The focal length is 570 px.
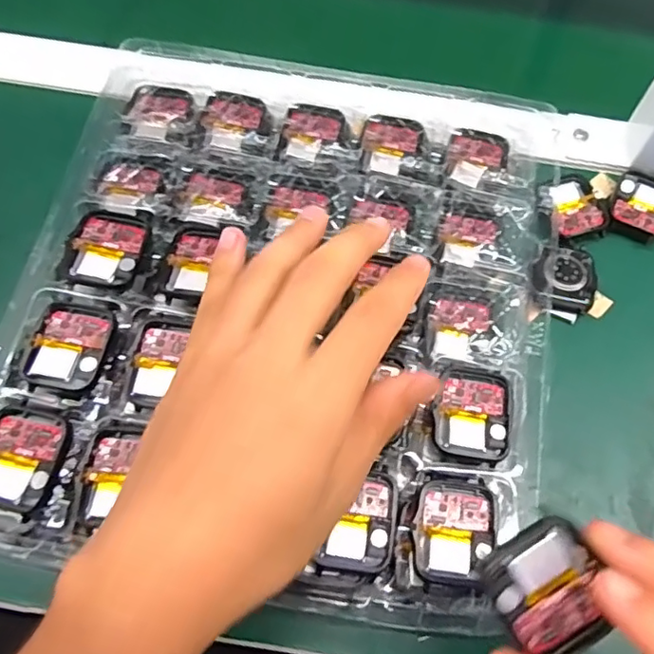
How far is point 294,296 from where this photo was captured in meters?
0.218

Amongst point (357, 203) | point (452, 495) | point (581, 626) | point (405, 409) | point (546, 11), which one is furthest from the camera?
point (546, 11)

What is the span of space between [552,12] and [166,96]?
0.611 metres

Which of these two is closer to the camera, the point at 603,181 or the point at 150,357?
the point at 150,357

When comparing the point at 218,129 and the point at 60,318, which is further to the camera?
the point at 218,129

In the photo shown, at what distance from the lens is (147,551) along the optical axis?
7.31 inches

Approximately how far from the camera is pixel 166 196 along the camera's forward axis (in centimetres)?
32.8

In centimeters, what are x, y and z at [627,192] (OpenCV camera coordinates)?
(18.8, -8.4, 34.3)

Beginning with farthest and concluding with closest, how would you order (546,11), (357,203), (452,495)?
(546,11)
(357,203)
(452,495)

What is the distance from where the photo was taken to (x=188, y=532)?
184 millimetres

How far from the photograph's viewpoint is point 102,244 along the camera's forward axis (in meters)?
0.311

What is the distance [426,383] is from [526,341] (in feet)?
0.307

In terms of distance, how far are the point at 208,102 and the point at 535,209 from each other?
8.18 inches

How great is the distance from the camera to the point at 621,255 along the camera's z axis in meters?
0.334

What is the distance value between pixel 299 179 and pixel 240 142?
1.81 inches

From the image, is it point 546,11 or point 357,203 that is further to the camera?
point 546,11

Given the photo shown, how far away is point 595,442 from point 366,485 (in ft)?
0.425

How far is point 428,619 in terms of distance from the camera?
0.245 meters

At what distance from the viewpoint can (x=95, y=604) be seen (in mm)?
190

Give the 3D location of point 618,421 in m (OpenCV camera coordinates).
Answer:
(0.158, 0.051, 0.296)

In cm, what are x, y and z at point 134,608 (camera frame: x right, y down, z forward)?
(-6.1, 9.1, 18.8)

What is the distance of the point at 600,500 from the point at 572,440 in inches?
1.27

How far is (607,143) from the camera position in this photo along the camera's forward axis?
1.201 feet
